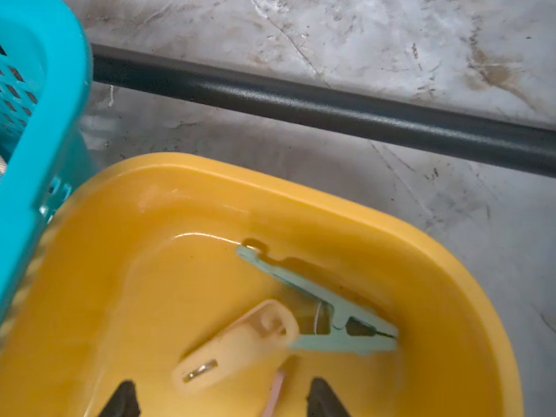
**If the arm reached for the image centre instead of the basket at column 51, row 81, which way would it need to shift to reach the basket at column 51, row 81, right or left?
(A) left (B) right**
A

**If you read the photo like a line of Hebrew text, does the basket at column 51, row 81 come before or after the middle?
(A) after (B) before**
A

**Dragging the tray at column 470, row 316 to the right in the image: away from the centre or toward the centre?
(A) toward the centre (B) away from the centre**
B

